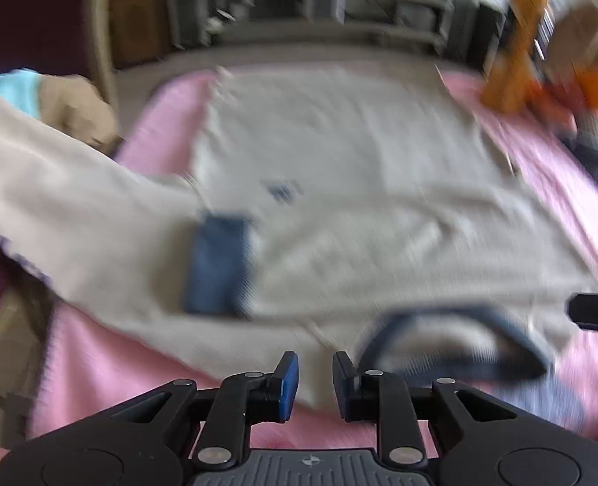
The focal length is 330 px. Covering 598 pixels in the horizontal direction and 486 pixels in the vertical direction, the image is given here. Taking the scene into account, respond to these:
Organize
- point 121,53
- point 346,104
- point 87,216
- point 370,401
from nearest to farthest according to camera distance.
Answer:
point 370,401 → point 87,216 → point 346,104 → point 121,53

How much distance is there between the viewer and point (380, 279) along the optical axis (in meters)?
0.217

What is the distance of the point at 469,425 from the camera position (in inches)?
2.36

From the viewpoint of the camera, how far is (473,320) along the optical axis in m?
0.198

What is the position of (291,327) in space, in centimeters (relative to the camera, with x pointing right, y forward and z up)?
(-0.5, 19.7, -5.2)

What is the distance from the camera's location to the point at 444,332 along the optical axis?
0.633 ft

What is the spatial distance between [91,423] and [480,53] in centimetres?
263.3

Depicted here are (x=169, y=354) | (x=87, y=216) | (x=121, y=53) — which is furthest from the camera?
(x=121, y=53)

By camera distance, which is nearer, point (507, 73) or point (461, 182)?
point (461, 182)

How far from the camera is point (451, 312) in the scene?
0.203 meters

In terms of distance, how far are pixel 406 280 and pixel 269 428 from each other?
133mm

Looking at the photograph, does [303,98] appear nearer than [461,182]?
No

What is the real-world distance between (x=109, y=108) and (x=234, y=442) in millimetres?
461

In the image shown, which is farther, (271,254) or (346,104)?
(346,104)

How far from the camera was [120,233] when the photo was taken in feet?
0.774

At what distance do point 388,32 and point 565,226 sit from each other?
217.8 centimetres

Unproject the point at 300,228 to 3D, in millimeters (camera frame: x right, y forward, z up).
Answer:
(1, 244, 11)

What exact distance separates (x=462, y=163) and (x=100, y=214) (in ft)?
1.223

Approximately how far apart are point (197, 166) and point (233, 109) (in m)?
0.153

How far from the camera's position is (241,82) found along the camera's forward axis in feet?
1.558

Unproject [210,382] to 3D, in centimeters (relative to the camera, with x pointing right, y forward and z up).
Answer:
(-5.3, 17.5, -8.1)

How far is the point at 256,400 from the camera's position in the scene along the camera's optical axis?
8.8 centimetres

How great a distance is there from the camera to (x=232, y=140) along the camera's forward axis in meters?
0.349
